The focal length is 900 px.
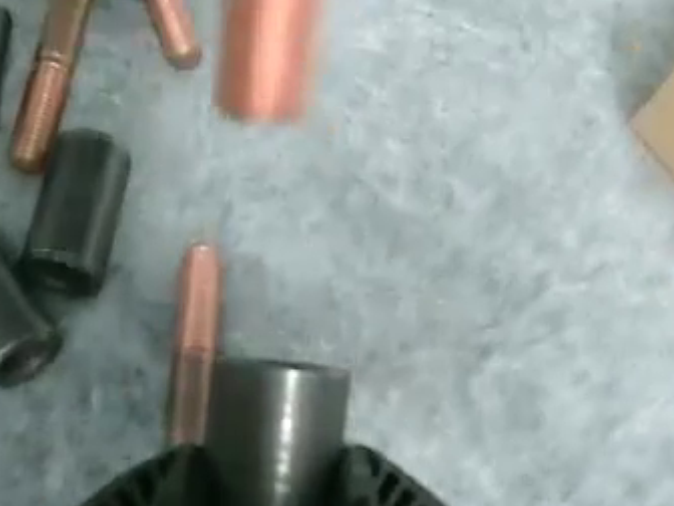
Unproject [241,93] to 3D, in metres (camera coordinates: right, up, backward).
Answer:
(-0.009, 0.014, -0.082)

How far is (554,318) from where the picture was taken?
0.229 meters

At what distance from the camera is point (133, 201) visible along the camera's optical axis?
21.2 cm

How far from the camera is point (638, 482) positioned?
0.692ft

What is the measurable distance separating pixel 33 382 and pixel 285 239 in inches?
2.68

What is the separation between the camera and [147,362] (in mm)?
192

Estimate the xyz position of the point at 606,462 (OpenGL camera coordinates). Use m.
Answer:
(0.063, -0.049, -0.211)

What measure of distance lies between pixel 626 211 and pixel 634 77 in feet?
0.181

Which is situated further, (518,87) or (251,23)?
(518,87)

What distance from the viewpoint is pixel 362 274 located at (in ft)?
0.719

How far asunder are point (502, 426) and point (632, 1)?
171 millimetres

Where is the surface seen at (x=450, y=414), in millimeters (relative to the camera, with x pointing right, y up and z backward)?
(26, -37, -206)

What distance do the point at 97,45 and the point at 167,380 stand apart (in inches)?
3.75

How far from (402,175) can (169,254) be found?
68mm

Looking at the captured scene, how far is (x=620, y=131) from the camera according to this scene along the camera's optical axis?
273 mm

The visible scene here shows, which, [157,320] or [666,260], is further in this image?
[666,260]

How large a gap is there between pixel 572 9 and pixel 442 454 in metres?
0.166

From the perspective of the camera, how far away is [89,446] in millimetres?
179

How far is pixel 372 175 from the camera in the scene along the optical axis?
237 mm

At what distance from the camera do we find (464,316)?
8.72 inches

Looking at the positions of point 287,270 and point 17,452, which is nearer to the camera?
point 17,452

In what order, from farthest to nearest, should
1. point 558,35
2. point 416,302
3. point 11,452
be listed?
point 558,35, point 416,302, point 11,452

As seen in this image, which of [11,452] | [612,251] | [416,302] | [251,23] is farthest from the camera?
[612,251]
